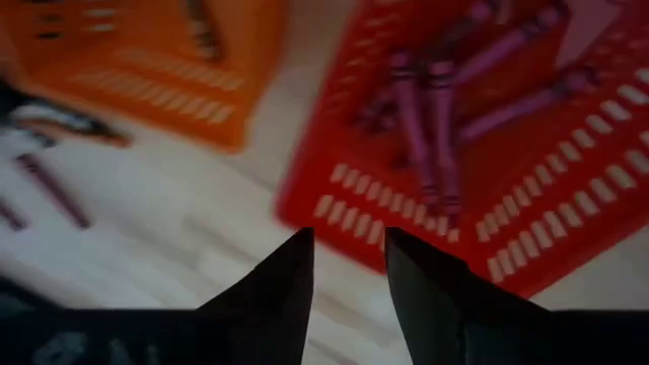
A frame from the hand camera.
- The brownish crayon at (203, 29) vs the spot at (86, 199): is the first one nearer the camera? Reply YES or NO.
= YES
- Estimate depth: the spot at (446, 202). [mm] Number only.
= 177
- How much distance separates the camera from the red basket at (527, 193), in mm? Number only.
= 157
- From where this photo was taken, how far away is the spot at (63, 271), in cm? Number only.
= 37.4
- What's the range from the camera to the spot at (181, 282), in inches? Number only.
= 12.4
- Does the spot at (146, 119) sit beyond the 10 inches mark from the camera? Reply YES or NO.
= NO
